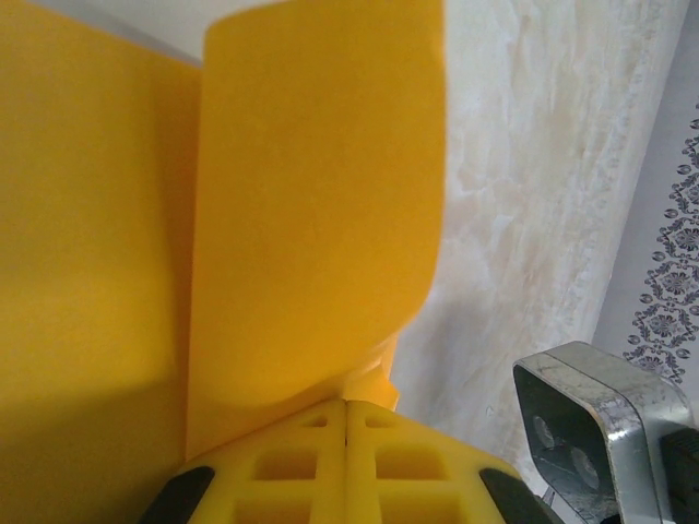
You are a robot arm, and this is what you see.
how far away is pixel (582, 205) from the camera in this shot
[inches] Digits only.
11.1
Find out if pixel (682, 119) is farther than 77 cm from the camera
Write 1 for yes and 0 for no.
0
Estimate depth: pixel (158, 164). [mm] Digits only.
53
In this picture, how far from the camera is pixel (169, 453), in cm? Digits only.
6.4
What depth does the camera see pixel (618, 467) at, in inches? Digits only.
3.7
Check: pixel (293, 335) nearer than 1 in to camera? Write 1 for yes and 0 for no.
0
